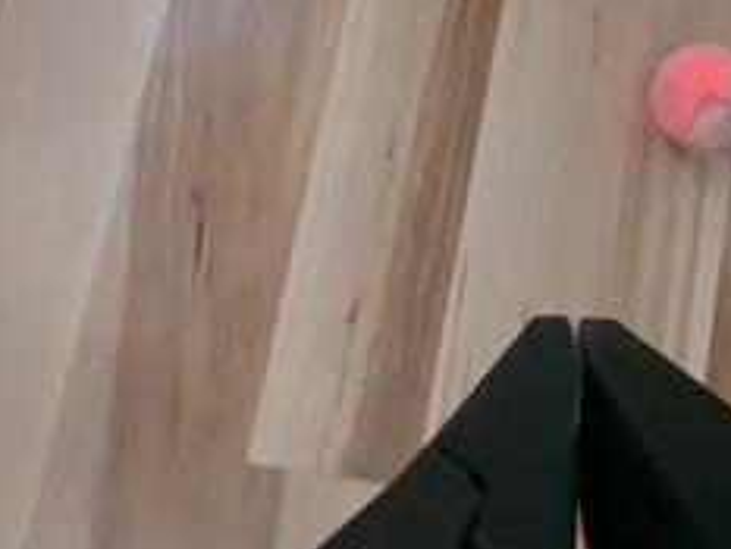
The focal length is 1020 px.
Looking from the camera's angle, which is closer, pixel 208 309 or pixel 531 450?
pixel 531 450

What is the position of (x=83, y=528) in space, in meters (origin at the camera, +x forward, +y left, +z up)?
(0.236, 0.060, -0.055)

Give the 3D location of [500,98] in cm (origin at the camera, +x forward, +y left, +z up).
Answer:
(27.8, -3.8, 4.9)

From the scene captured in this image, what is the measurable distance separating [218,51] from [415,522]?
0.669ft

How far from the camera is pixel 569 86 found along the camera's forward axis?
0.287 m

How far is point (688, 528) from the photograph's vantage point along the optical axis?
6.4cm

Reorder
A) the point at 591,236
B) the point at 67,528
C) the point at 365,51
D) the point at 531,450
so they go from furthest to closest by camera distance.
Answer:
the point at 591,236
the point at 365,51
the point at 67,528
the point at 531,450

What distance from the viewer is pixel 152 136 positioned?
0.246 meters

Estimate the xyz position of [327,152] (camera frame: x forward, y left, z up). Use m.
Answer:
(0.260, 0.009, 0.031)

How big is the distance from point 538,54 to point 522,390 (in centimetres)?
21.4

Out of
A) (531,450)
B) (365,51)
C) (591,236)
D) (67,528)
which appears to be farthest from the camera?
(591,236)

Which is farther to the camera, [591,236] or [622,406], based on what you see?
[591,236]

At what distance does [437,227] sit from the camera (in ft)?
0.885

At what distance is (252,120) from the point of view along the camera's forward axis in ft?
0.834

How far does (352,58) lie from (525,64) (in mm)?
52

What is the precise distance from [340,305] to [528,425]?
7.14 inches

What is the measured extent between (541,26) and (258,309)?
0.374 ft

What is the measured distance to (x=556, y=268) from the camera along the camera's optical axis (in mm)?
281

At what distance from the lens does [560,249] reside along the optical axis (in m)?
0.282

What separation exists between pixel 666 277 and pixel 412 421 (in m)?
0.090

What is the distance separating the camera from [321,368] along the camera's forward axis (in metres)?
0.257

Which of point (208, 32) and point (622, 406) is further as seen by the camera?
point (208, 32)

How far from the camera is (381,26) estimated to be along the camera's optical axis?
267 mm
